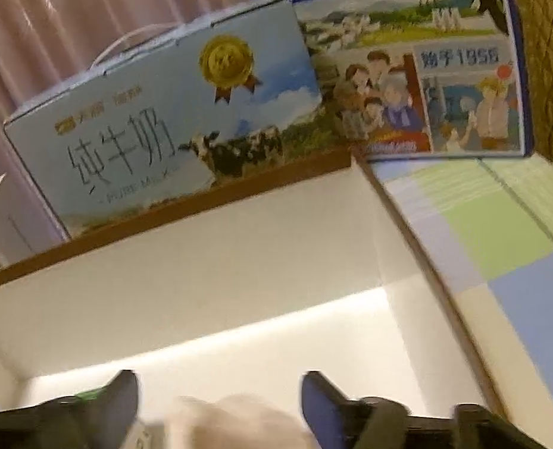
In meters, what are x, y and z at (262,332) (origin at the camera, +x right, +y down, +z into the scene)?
(-0.010, 0.080, 0.329)

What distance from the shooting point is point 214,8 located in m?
1.160

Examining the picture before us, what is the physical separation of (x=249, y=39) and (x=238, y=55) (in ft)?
0.056

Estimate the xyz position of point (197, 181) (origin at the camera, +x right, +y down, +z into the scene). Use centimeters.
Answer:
(-7.3, -4.0, 41.1)

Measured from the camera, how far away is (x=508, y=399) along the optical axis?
224 mm

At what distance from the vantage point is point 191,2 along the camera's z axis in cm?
115.5

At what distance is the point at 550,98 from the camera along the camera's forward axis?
0.480m

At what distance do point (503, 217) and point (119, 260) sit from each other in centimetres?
31.3

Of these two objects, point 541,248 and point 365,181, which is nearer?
point 365,181

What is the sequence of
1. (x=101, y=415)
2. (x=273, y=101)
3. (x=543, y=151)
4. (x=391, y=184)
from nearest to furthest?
1. (x=101, y=415)
2. (x=273, y=101)
3. (x=391, y=184)
4. (x=543, y=151)

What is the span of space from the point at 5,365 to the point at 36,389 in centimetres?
3.8

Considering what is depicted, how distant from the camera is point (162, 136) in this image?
38.1cm

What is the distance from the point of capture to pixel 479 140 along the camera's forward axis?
42.1cm

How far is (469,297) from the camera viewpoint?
298 millimetres

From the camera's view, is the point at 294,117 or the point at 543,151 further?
the point at 543,151

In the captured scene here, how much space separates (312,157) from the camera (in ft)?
0.894

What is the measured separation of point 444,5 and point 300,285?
28.5cm

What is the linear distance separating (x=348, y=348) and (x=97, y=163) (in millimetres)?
265

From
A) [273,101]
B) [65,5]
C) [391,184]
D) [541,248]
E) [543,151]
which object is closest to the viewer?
[541,248]

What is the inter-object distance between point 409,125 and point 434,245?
0.150 meters

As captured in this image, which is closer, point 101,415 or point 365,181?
point 101,415

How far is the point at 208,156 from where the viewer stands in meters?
0.402

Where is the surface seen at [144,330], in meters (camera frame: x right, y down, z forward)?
(-0.102, 0.082, 0.329)
